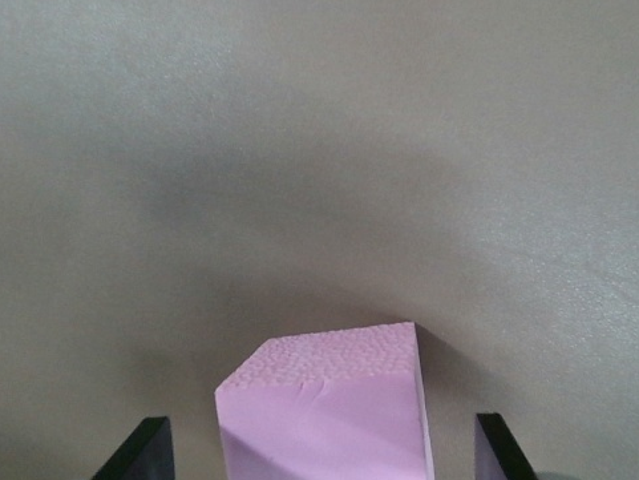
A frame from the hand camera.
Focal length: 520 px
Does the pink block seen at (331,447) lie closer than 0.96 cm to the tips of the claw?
No.
